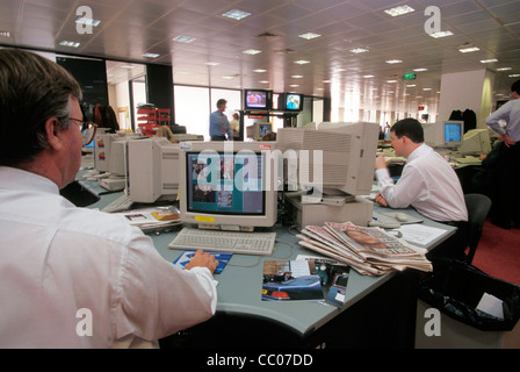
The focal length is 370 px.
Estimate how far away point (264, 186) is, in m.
1.651
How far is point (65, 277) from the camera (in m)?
0.825
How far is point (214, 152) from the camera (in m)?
1.675
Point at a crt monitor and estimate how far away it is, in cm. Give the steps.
Position in the image: (331, 156)
Edges: (276, 147), (375, 159)
Apparent size = sqrt((375 - 276)**2 + (159 - 147)**2) = 100 px
Physical size ~ 46.5 cm
Depth = focal length * physical size / apparent size = 370 * 46.5 / 100 = 172.1 cm
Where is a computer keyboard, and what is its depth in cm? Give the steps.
Position in the image: (224, 241)
Edges: (173, 240), (273, 243)
Apparent size = sqrt((273 - 173)**2 + (243 - 240)**2) = 100 px
Physical size ~ 42.7 cm
Depth = focal length * physical size / apparent size = 370 * 42.7 / 100 = 158.0 cm
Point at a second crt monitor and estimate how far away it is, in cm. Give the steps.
Position in the image: (228, 185)
Edges: (180, 170), (276, 201)
Apparent size = sqrt((276 - 180)**2 + (201 - 170)**2) = 101 px
Physical size ~ 45.8 cm
Depth = focal length * physical size / apparent size = 370 * 45.8 / 101 = 167.8 cm
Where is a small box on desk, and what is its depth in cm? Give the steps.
Position in the image: (329, 212)
Edges: (288, 212), (372, 212)
Apparent size = 372 - 288 = 84 px
Physical size ~ 39.8 cm
Depth = focal length * physical size / apparent size = 370 * 39.8 / 84 = 175.3 cm
